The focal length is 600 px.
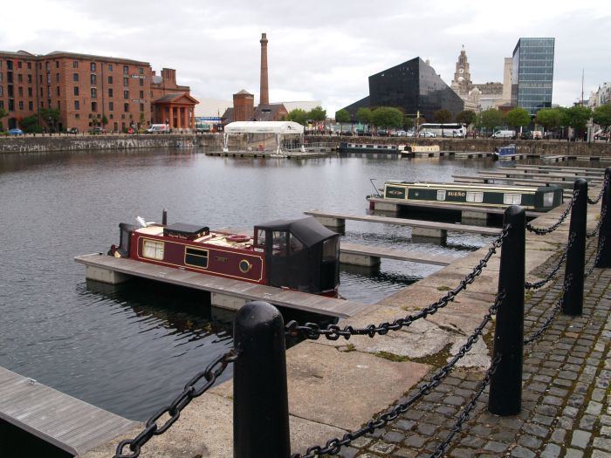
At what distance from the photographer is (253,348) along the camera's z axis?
125 inches

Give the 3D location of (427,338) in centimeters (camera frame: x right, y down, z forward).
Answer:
(177, 158, 864)

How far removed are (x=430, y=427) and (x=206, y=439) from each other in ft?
7.26

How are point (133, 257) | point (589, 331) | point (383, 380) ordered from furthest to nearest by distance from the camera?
point (133, 257), point (589, 331), point (383, 380)

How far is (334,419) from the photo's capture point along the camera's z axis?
20.0 feet

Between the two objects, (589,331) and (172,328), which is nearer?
(589,331)

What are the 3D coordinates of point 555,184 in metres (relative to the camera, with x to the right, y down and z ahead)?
(20.14, -3.59, 47.97)

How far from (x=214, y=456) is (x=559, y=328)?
19.6 ft

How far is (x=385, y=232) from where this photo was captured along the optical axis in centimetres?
3328

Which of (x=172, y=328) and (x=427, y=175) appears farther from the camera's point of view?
(x=427, y=175)

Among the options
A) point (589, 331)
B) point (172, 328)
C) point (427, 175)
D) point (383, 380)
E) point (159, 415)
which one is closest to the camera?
point (159, 415)

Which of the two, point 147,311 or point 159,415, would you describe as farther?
point 147,311

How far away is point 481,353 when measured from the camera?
795 cm

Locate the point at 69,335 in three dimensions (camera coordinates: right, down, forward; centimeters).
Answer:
(-675, 304, 1702)

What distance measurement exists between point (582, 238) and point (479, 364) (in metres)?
2.96

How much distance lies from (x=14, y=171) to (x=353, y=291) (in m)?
57.6

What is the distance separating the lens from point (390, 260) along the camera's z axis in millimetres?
26328

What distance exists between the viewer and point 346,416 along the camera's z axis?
614cm

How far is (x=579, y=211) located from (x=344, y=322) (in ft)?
12.8

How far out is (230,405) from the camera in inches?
252

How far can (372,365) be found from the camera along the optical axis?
297 inches

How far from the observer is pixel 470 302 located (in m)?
10.6

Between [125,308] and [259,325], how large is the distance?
1757 cm
